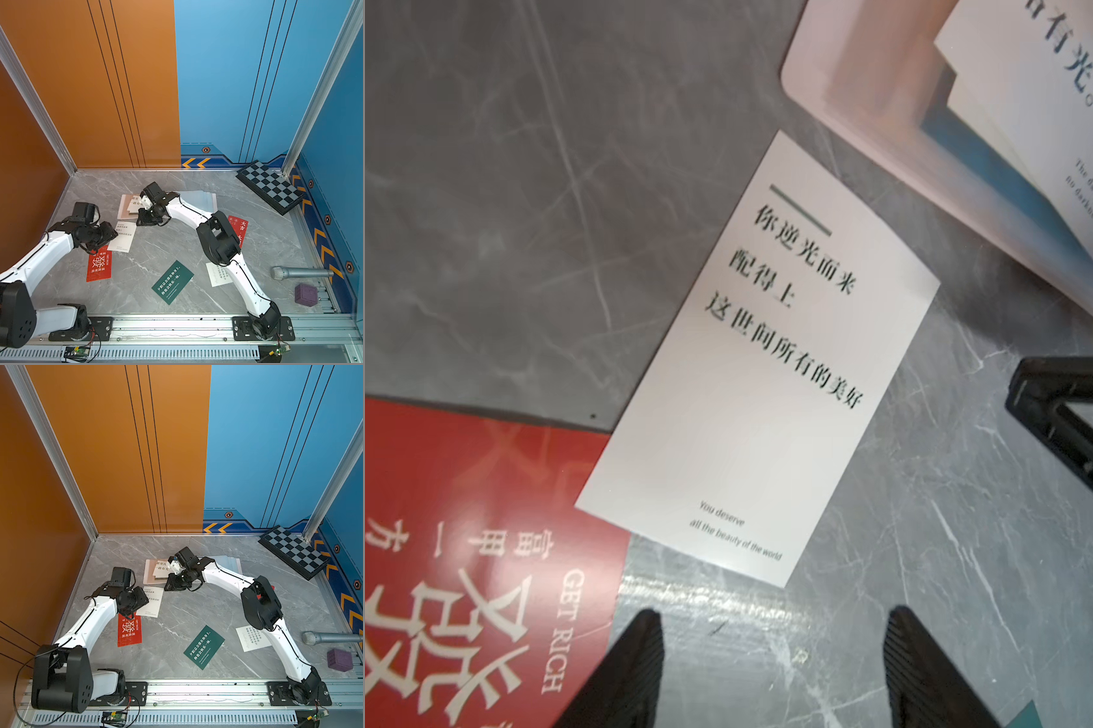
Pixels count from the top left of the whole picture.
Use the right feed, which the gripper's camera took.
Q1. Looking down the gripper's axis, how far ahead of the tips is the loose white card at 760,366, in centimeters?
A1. Looks like 8.8 centimeters.

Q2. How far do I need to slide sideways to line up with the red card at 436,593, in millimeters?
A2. My estimate is 107 millimeters to the left.

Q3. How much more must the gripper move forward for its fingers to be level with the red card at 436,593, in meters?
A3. Still 0.032 meters.

